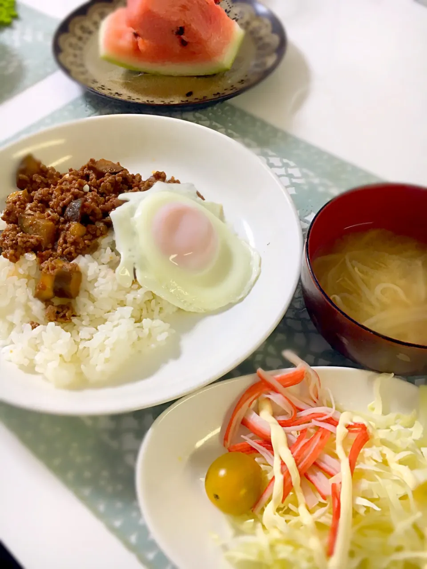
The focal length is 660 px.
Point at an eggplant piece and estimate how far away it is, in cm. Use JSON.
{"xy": [58, 280], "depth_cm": 39.9}
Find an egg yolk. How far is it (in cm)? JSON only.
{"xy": [185, 236], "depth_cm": 41.4}
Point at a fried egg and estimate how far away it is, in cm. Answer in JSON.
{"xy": [182, 249], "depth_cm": 41.4}
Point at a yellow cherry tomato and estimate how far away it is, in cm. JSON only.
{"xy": [234, 483], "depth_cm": 32.6}
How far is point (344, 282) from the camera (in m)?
0.381
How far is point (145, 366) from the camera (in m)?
0.382
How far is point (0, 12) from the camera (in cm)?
60.8
